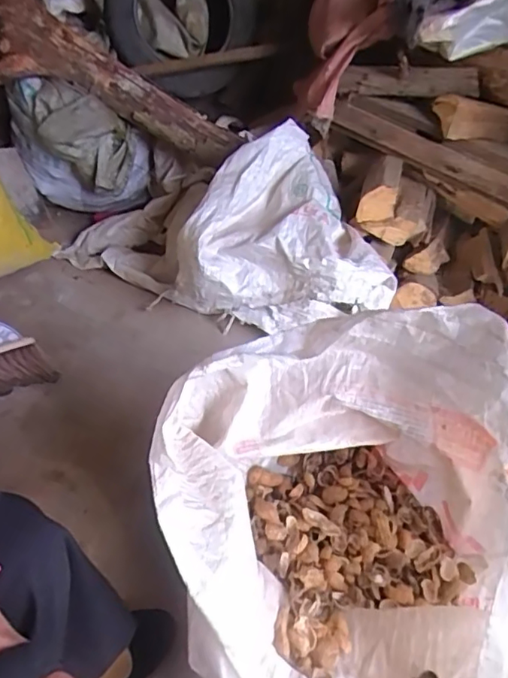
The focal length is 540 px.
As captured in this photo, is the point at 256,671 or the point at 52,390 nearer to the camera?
the point at 256,671

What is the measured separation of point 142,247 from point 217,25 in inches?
25.42

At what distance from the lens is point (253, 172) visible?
1.003 metres

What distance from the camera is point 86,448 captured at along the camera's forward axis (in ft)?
2.797

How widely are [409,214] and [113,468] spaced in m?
0.715

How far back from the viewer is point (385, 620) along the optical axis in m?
0.457

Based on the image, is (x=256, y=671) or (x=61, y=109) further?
(x=61, y=109)

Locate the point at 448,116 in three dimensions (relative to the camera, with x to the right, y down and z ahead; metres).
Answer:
(0.367, -0.420, 1.006)

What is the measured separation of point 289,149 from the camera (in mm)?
1030

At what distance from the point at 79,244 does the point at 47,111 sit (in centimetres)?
30.9

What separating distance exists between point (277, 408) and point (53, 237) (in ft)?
3.567

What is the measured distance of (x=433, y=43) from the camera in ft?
2.964

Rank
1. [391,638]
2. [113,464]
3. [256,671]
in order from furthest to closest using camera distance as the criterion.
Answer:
[113,464] > [391,638] > [256,671]

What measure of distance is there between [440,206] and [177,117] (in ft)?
2.077

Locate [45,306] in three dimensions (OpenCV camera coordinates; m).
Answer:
(-0.434, -0.068, 1.120)

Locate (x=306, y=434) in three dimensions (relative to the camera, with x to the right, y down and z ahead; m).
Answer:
(0.044, 0.081, 0.464)

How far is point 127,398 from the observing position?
3.133 ft

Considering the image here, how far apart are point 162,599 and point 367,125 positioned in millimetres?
979

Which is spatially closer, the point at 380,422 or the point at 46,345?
the point at 380,422

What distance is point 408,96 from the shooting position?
3.441ft

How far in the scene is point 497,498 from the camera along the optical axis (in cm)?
50.9

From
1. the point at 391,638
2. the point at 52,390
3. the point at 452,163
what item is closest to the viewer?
the point at 391,638

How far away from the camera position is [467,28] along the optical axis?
821 millimetres
